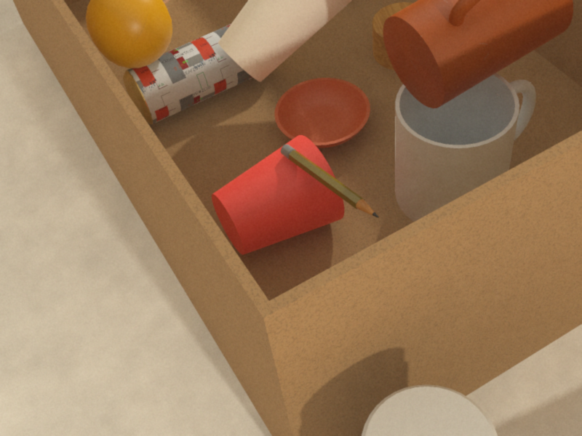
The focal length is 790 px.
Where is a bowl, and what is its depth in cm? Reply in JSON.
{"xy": [323, 111], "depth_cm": 71.5}
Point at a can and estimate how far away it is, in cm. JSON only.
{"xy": [183, 78], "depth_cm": 70.3}
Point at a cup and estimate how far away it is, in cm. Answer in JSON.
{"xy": [276, 200], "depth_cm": 58.2}
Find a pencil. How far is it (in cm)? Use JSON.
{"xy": [327, 179], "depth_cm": 55.4}
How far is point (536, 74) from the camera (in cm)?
72.2
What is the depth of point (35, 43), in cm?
83.1
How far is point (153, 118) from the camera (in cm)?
70.9
